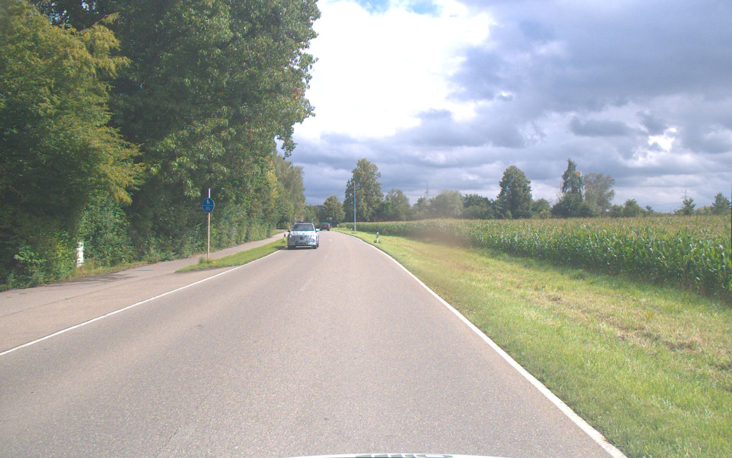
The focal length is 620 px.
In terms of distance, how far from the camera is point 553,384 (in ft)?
20.4

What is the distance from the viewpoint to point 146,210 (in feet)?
97.4

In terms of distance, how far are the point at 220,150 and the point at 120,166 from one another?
778cm

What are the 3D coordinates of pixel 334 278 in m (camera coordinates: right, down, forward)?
(-1.09, 1.47, 17.76)

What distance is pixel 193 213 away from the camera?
3621 centimetres

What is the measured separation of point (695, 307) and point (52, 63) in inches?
654

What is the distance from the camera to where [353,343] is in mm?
7960

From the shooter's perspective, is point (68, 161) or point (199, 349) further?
point (68, 161)

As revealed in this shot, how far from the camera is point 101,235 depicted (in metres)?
24.7

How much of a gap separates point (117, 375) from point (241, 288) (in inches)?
343

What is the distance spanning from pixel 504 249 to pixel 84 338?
29330 mm

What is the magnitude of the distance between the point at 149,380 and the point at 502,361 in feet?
12.6

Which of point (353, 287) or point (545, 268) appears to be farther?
point (545, 268)

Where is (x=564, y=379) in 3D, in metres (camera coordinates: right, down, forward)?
(1.90, 1.45, 6.08)

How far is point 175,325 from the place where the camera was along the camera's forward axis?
9635mm

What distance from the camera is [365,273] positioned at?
778 inches

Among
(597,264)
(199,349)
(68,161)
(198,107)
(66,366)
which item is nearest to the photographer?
(66,366)

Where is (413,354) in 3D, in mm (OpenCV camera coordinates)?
(498, 1466, 7314)

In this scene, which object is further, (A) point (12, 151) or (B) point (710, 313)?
(A) point (12, 151)

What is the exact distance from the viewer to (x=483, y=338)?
27.8ft

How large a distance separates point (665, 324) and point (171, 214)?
27.8 meters

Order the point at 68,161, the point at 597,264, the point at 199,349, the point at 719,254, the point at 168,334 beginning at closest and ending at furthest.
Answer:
1. the point at 199,349
2. the point at 168,334
3. the point at 719,254
4. the point at 68,161
5. the point at 597,264

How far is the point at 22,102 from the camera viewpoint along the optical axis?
17509 millimetres
